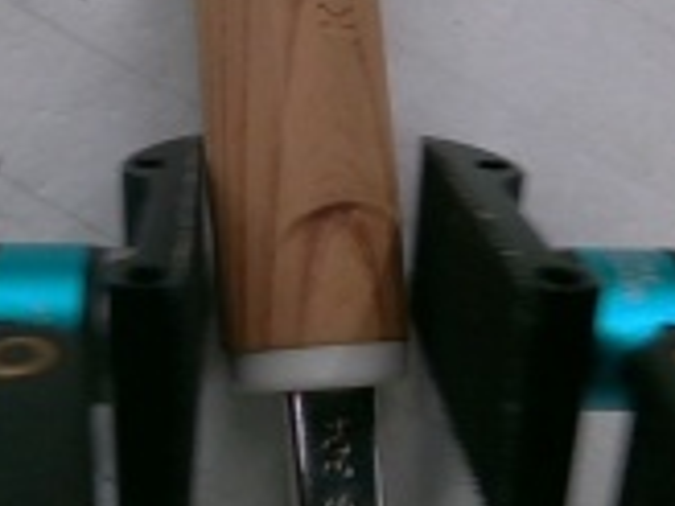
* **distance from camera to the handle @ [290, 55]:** 3.7 inches
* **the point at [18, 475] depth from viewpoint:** 2.1 inches
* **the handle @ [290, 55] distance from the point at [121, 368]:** 1.5 inches
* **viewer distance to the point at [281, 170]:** 3.5 inches
